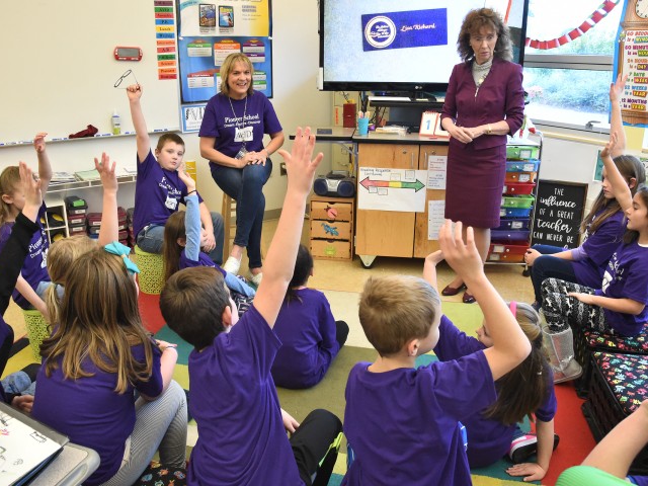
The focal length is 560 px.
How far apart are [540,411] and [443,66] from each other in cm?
277

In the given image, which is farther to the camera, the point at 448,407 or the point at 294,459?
the point at 294,459

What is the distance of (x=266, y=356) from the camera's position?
1.33 meters

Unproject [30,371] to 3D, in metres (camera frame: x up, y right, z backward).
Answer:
(-0.55, -1.26, -2.42)

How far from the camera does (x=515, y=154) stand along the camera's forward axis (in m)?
3.65

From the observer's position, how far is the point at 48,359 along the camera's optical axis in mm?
1460

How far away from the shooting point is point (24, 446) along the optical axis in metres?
1.08

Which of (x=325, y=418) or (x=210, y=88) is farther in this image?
(x=210, y=88)

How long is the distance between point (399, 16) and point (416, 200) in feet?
4.30

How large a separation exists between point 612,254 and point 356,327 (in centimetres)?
134

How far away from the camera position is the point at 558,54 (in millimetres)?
4160

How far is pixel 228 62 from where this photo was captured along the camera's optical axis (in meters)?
3.37

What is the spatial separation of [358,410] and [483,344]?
0.55m

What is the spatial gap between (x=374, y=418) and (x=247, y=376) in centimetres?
31

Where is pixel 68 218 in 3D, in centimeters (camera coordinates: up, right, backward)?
(18, -183, -402)

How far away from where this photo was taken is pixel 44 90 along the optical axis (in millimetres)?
3826

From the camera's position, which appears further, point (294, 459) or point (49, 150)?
point (49, 150)

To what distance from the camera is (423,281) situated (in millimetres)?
1367

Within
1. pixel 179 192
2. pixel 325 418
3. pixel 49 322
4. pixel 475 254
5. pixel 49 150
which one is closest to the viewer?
pixel 475 254

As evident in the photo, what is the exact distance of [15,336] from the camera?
3.03 meters

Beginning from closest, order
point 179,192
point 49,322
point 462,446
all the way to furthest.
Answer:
point 462,446 → point 49,322 → point 179,192

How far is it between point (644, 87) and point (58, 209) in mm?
4013

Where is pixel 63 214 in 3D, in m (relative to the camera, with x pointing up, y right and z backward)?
(0.20, -1.84, -3.96)
